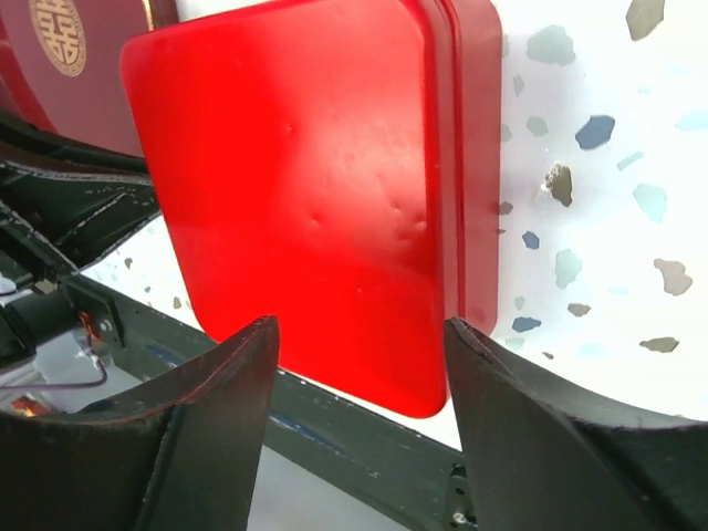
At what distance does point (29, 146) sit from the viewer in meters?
0.232

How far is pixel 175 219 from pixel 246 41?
0.115 metres

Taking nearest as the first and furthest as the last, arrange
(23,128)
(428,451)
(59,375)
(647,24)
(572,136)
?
(647,24) < (572,136) < (23,128) < (428,451) < (59,375)

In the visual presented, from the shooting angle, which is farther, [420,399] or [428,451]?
[428,451]

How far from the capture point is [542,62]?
182 millimetres

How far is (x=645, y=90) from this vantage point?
168 mm

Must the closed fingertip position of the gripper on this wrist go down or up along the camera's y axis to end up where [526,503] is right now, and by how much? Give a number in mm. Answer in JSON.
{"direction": "down", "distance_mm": 24}

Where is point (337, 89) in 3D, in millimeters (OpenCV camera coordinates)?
(-9, -67, 158)

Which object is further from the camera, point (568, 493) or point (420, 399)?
point (420, 399)

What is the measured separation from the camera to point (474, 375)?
0.377ft

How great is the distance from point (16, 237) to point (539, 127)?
265 millimetres

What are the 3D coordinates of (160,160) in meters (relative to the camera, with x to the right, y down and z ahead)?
(-0.109, -0.060, 0.233)

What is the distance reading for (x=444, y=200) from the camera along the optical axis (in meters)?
0.157

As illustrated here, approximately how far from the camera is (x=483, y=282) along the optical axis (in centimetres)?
21.2

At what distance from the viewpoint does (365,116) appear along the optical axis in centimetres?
15.6

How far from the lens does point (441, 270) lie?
166 mm

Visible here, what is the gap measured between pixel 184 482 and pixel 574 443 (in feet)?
0.211

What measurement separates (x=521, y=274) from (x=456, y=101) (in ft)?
0.357

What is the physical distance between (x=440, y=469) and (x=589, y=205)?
22.0cm

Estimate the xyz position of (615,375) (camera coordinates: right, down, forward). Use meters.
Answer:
(0.131, 0.053, 0.223)

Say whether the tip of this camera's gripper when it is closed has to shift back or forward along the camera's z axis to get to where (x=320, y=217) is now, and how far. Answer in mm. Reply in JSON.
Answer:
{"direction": "forward", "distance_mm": 37}

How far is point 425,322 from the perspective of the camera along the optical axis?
178 millimetres

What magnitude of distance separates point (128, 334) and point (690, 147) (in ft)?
1.783

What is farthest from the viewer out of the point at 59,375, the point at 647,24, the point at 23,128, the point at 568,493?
the point at 59,375

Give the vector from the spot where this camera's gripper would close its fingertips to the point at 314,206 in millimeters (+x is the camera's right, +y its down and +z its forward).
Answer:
(-19, -46, 36)

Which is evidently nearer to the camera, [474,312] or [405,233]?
[405,233]

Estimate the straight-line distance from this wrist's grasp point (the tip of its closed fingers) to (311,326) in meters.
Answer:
0.074
